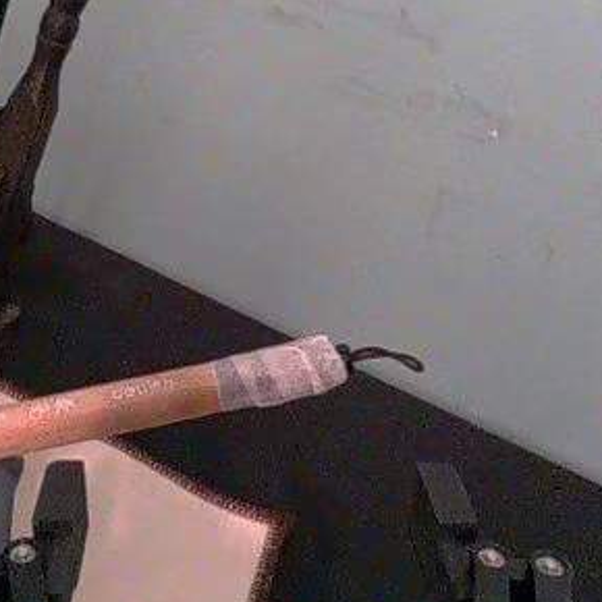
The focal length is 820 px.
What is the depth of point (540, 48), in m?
0.394
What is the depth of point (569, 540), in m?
0.401
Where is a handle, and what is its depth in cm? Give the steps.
Position in the image: (275, 374)
Edge pixels: (117, 382), (128, 430)
Apparent size = sqrt((128 - 117)**2 + (430 - 382)**2) = 49 px
Real size ~ 1.3 cm
Depth = focal length * real size / apparent size = 820 * 1.3 / 49 = 21.8 cm
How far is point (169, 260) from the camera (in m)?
0.490
